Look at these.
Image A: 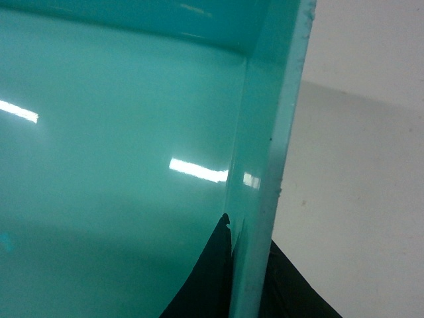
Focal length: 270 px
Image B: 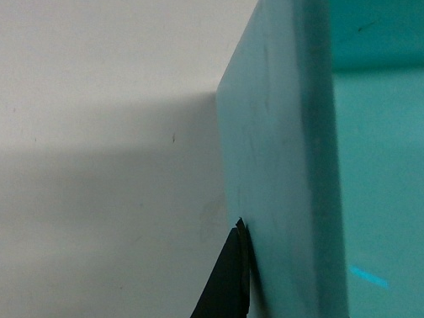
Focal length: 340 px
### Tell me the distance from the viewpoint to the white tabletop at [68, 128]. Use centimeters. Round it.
16

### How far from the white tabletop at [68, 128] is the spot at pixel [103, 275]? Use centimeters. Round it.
7

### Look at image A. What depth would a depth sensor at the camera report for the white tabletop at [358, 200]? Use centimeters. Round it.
16

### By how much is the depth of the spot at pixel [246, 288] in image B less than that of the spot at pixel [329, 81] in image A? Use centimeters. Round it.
10

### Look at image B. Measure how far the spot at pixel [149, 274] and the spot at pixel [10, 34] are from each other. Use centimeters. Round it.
13

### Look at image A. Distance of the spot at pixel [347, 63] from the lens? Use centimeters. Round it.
17

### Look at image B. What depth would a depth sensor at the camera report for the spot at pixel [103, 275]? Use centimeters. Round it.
16

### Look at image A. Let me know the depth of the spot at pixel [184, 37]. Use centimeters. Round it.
17

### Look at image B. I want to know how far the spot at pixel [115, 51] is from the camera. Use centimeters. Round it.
16

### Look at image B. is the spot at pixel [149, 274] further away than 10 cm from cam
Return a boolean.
True

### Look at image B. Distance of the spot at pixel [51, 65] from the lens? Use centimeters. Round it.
16

